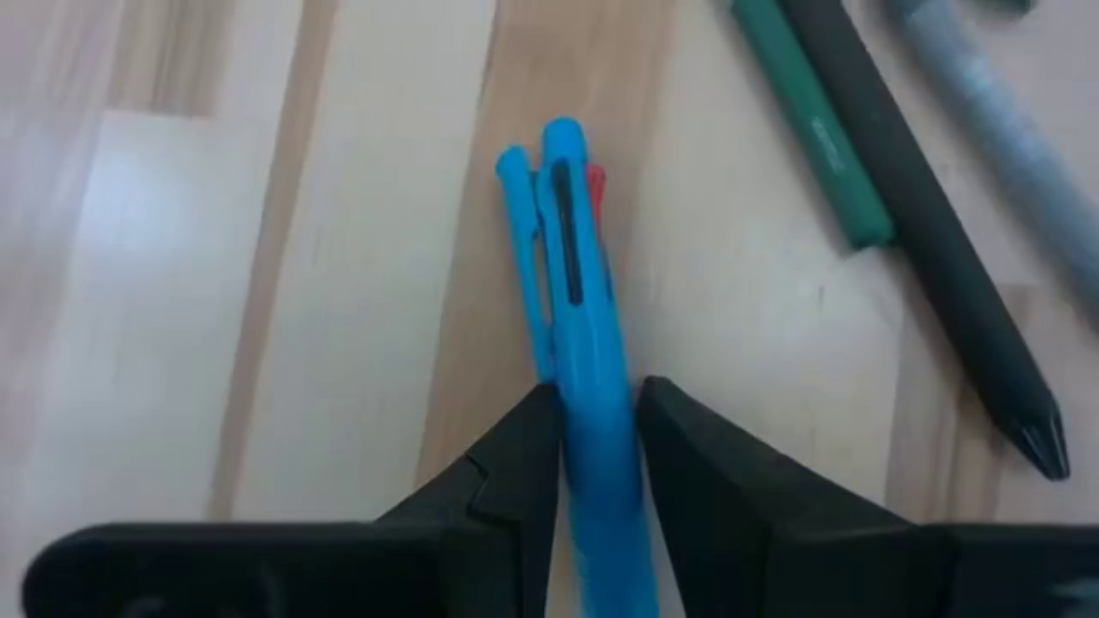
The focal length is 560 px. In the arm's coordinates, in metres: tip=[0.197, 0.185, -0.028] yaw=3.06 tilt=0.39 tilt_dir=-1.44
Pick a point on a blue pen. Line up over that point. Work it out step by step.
Blue pen: at (576, 294)
Spot straight below the gripper: (605, 408)
Offset right in the image: about -0.005 m
Offset up in the image: about 0.022 m
Image right, in the arm's axes = (cos(yaw), sin(yaw)) = (cos(3.06), sin(3.06)) = (-0.997, 0.082)
Image up, in the arm's axes = (-sin(yaw), cos(yaw)) = (-0.082, -0.997)
Move = offset right * image right + offset up * image up = -0.005 * (-0.997, 0.082) + 0.022 * (-0.082, -0.997) = (0.003, -0.022) m
Target = tip + move = (0.197, 0.185) + (0.003, -0.022) = (0.200, 0.163) m
Distance to move = sqrt(0.003^2 + (-0.022)^2) = 0.022 m
Already lined up (within 0.02 m)? 0.022 >= 0.02, so no
